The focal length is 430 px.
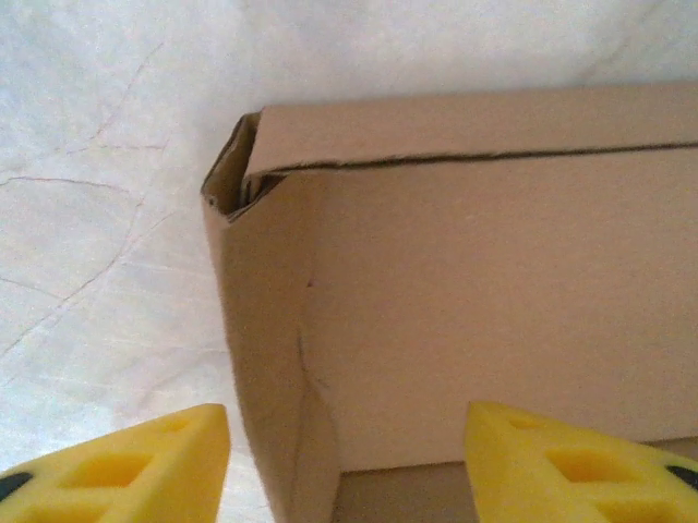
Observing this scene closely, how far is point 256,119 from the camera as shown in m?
0.102

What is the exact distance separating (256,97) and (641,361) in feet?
0.577

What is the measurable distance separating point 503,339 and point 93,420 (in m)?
0.159

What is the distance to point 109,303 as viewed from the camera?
0.135m

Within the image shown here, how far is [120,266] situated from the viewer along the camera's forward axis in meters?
0.128

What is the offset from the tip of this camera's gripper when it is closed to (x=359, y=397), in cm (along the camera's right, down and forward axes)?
(0.6, 1.8, 7.6)

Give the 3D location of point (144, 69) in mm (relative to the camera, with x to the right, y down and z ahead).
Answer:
(-47, -46, 100)

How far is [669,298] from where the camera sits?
0.503 ft

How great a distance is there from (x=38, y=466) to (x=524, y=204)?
0.129m

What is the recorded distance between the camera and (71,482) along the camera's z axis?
6.3cm

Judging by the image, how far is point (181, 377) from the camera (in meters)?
0.155

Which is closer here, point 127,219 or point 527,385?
point 127,219

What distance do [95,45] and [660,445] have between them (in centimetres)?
27.0

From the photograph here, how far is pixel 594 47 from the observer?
0.346 ft

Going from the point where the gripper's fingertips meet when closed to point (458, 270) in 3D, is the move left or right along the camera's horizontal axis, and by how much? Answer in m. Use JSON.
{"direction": "right", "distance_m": 0.037}

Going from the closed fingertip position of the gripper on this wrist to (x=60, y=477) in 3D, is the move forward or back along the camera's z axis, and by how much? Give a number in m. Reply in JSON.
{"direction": "back", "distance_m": 0.031}

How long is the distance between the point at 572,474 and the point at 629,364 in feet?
0.419

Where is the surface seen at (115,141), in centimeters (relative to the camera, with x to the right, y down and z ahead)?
(-5.8, -3.1, 10.8)

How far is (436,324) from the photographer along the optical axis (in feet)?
0.495

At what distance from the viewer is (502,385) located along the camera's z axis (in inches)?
6.76

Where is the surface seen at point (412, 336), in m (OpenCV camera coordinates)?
(0.025, 0.026, 0.153)

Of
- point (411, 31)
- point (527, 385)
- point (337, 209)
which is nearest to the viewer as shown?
point (411, 31)

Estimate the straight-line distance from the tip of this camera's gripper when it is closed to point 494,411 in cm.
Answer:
3.1

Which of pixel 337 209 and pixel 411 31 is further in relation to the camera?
pixel 337 209

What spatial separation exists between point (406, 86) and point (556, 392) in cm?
14.2

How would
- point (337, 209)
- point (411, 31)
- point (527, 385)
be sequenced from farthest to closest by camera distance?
point (527, 385), point (337, 209), point (411, 31)
